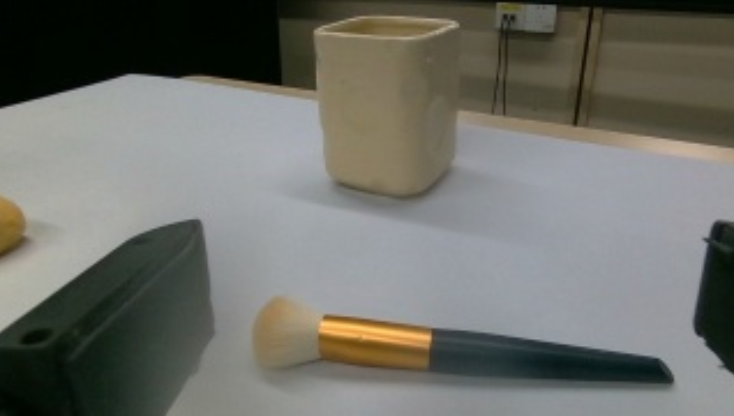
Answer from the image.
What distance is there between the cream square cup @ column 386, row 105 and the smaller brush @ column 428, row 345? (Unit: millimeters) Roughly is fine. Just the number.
163
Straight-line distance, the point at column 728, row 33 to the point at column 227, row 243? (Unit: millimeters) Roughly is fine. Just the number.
1417
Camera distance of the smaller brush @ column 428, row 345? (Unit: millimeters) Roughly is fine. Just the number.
203
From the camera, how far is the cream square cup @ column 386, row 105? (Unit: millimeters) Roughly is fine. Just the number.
312
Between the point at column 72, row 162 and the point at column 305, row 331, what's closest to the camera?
point at column 305, row 331
